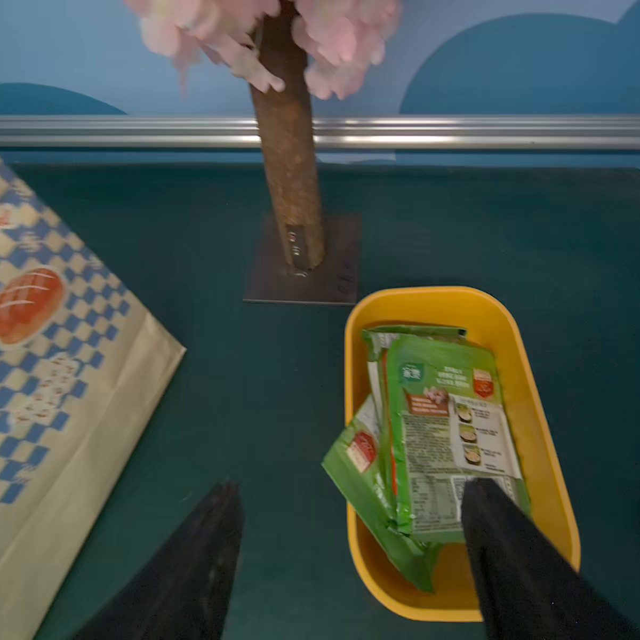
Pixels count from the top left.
(1) If the arm reached for the image centre instead of the packet @ (x=446, y=434), which way would it need to shift to reach the packet @ (x=446, y=434), right or left? Format: JSON
Solution: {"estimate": "right"}
(2) After mirroring the image left-to-right, on which side of the gripper, left or right, would the packet @ (x=446, y=434) sit? Format: JSON
Solution: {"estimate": "left"}
